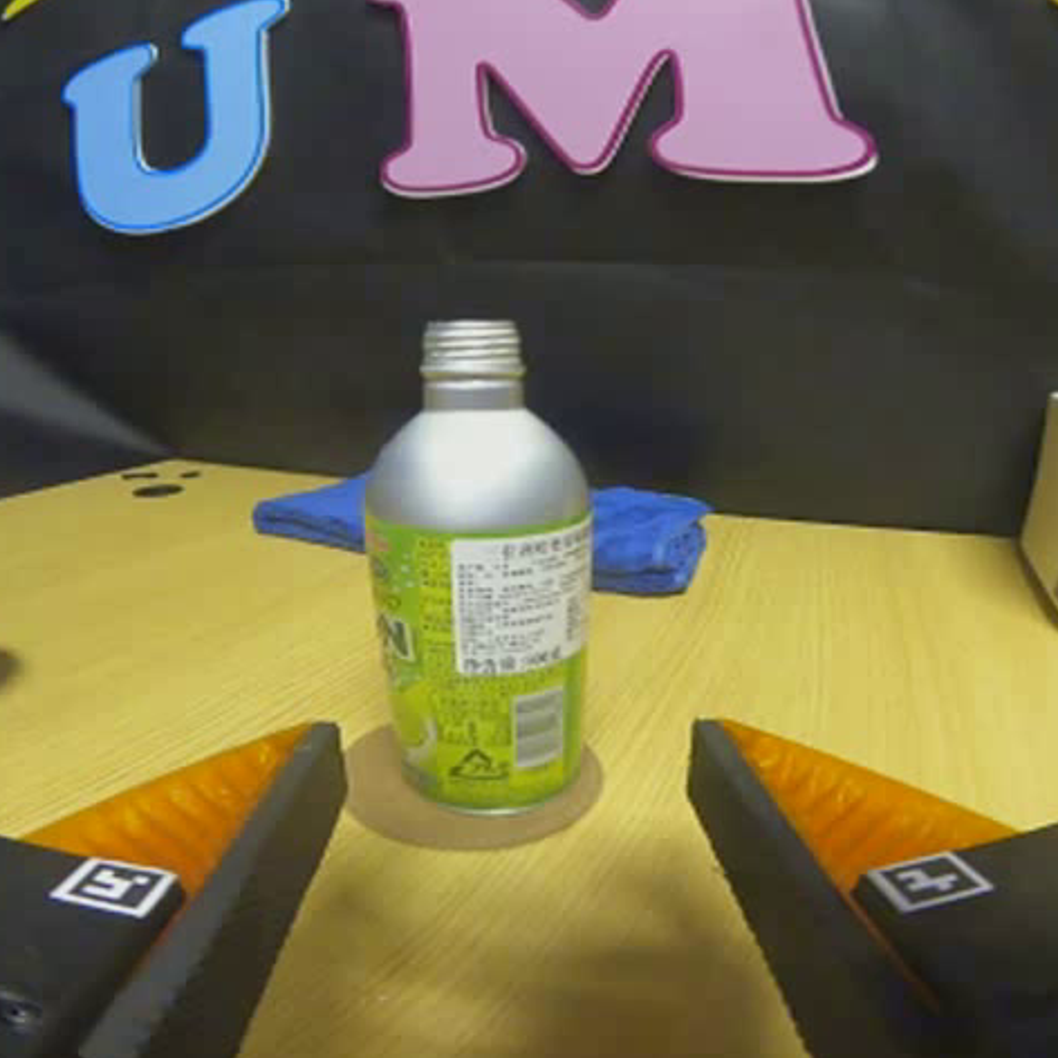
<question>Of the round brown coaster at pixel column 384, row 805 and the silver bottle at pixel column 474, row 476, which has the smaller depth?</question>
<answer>silver bottle</answer>
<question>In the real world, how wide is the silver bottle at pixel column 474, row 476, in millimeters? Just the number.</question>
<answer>61</answer>
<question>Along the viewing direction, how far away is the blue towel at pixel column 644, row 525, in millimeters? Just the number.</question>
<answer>436</answer>
